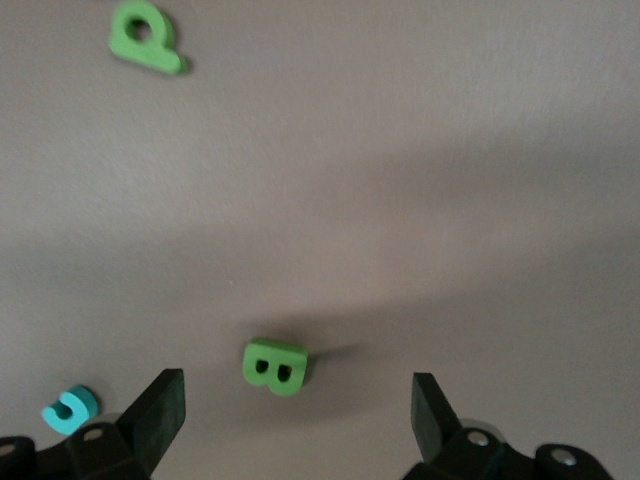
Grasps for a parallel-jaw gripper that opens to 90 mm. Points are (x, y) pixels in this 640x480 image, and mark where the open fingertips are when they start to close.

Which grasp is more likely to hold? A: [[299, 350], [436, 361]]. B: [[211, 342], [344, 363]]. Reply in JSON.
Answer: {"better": "B", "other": "finger_hits_object"}

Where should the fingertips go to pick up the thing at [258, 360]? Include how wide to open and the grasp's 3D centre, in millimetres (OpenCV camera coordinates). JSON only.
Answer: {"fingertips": [[268, 401], [284, 322]], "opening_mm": 46, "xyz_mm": [-24, 61, 201]}

